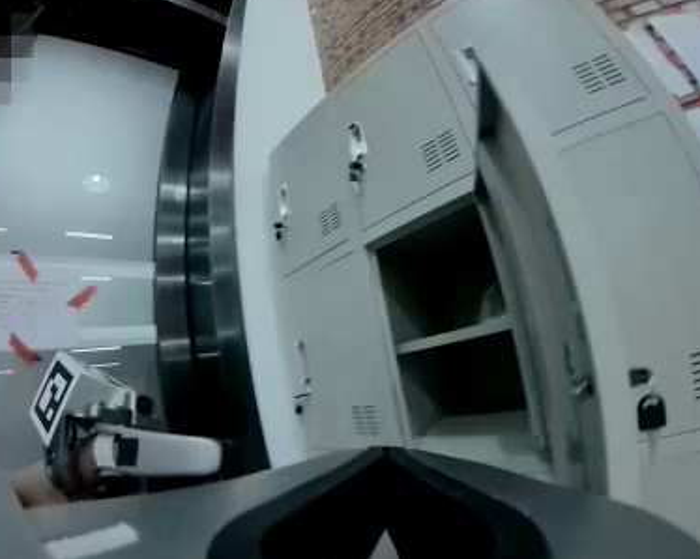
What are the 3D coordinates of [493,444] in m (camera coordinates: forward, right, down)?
(0.389, 0.237, 0.278)

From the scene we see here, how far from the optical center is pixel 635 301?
24.6 cm

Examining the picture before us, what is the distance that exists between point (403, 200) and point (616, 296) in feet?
1.265

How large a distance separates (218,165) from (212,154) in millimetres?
42

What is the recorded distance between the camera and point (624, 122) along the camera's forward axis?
0.262 metres

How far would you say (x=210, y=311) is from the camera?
0.671 meters

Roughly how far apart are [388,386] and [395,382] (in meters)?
0.018

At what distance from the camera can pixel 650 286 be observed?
0.234 meters

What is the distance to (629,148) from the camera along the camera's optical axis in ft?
0.845

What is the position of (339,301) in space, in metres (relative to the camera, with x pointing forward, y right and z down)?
(0.615, -0.023, 0.048)

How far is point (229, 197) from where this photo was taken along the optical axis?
79.1 centimetres

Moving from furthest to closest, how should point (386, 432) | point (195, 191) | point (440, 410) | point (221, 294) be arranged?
point (195, 191)
point (221, 294)
point (440, 410)
point (386, 432)

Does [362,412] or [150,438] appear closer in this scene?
[150,438]

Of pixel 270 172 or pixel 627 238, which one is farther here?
pixel 270 172

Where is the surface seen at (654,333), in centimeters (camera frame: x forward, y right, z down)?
(22.4, 37.0, 5.7)

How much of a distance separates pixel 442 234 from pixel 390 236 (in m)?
0.115

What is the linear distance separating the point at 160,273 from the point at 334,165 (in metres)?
0.577

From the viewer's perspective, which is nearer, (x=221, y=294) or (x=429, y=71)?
(x=429, y=71)

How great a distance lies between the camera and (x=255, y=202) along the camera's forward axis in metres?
0.867

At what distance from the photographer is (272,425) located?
663 mm

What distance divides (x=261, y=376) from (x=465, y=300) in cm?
57.4

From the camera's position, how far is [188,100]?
3.216 ft

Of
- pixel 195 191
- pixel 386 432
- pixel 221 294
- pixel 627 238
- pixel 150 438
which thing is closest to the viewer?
pixel 150 438
